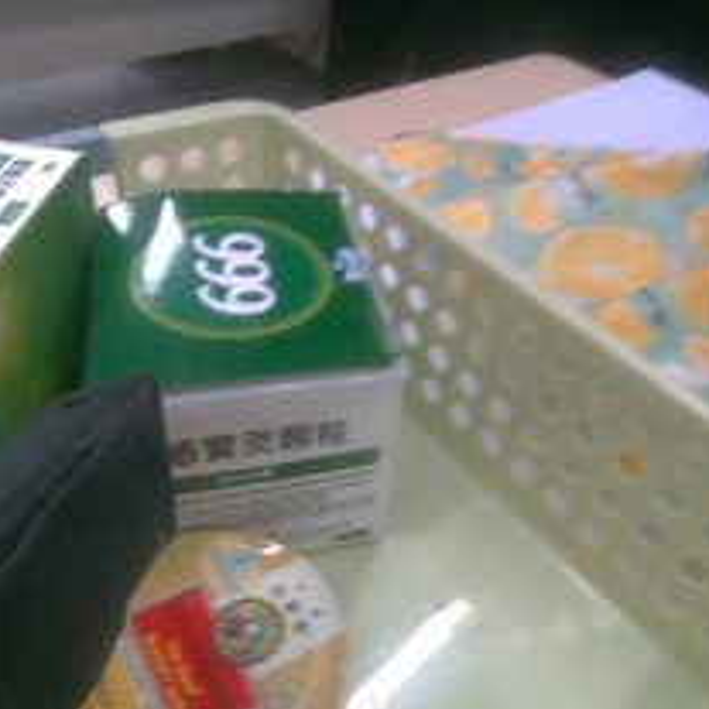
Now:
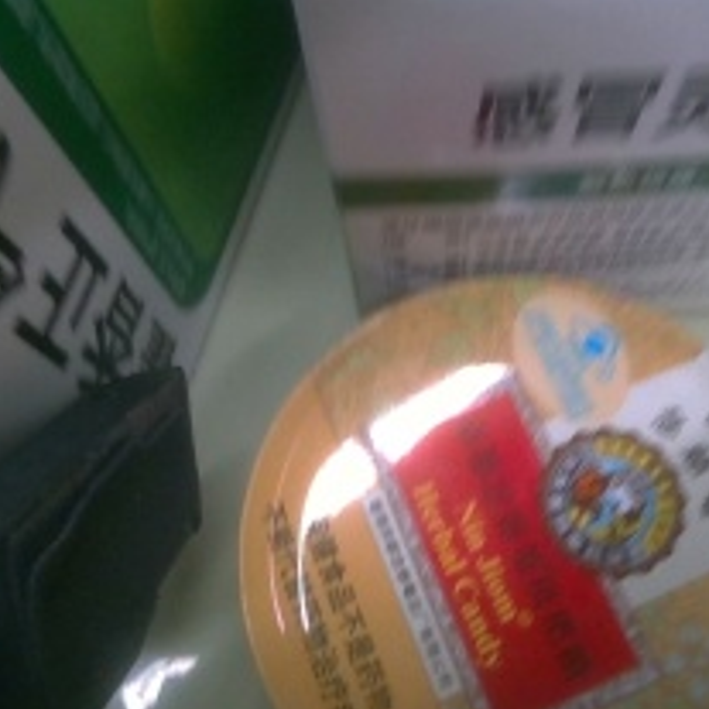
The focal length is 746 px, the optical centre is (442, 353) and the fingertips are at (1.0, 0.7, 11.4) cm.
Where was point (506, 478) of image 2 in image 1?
[194, 627]
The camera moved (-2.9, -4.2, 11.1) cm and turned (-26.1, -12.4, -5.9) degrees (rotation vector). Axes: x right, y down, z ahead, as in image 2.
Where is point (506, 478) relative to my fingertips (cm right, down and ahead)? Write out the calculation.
In image 1: (194, 627)
Lens distortion: small
With the camera's turn undone = (194, 627) rotated by (26.1, 12.4, 5.9) degrees = (366, 254)
Disparity in y = 254 − 478 = -224 px
Pixels from centre = 254 − 353 = -99 px
Depth = (focal length × move down − pixels from centre × move ahead) / disparity = (746 × (-4.2) − (-99) × 11.1) / (-224) = (-3133.2 − (-1098.9)) / (-224) = -2034.3 / (-224) = 9.1 cm
Right of the camera = (x − centre x) × depth / focal length = (506 − 442) × 9.1 / 746 = 0.8 cm
Down from the camera = (y − centre y) × depth / focal length = (478 − 353) × 9.1 / 746 = 1.5 cm
From the fingertips = (right, down, depth) − fingertips = (0.8, 1.5, 9.1) − (1.0, 0.7, 11.4) = (-0.2, 0.8, -2.3) cm
Would the fingertips close on that exact spot? yes
